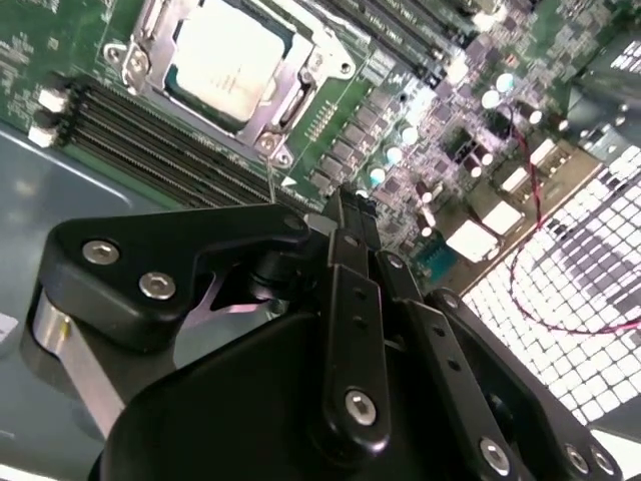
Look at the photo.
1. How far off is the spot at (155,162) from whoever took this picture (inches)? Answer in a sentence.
The spot at (155,162) appears at a camera distance of 8.4 inches.
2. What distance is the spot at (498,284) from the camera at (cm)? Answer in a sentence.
Looking through the camera, the spot at (498,284) is about 19.9 centimetres away.
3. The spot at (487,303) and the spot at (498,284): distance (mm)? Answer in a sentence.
The distance of the spot at (487,303) from the spot at (498,284) is about 11 millimetres.
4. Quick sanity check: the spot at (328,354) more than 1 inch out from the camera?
yes
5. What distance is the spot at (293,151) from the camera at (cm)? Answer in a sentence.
The depth of the spot at (293,151) is 21.1 centimetres.
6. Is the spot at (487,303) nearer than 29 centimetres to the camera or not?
yes
